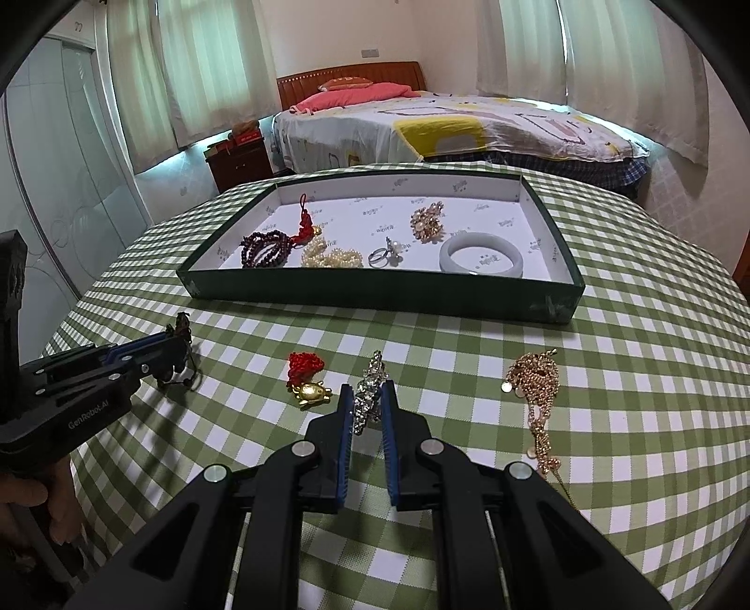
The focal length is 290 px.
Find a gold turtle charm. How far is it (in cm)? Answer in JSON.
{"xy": [308, 392], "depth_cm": 15.3}
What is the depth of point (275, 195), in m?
0.36
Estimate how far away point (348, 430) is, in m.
0.08
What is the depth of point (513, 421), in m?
0.13
